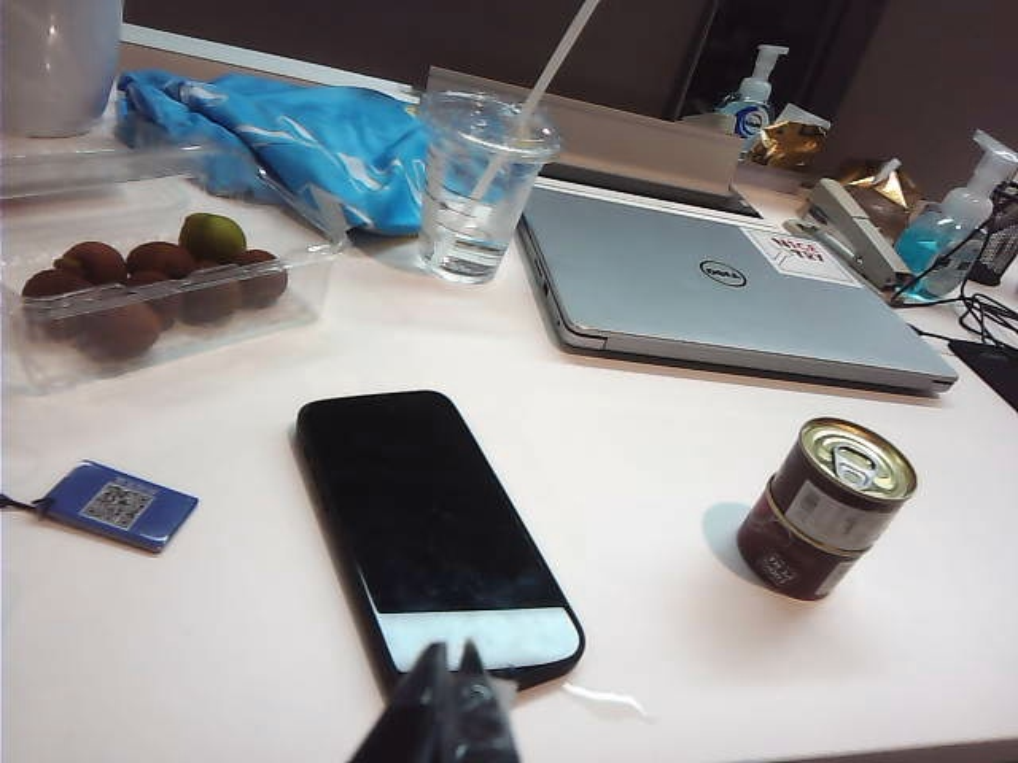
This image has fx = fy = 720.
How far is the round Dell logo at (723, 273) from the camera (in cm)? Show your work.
Physical size ~ 4.2 cm
Endpoints: (698, 264), (747, 283)
Size in the image = sqrt((747 - 698)**2 + (283 - 264)**2) = 53 px
Depth = focal length * physical size / size in the image = 720 * 4.2 / 53 = 57.1 cm
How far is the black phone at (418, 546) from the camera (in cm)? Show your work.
Physical size ~ 8.3 cm
Endpoints: (339, 576), (515, 511)
Size in the image = sqrt((515 - 339)**2 + (576 - 511)**2) = 188 px
Depth = focal length * physical size / size in the image = 720 * 8.3 / 188 = 31.8 cm
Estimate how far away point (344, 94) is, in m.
0.648
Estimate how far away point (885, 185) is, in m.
0.794
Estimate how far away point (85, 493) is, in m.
0.288
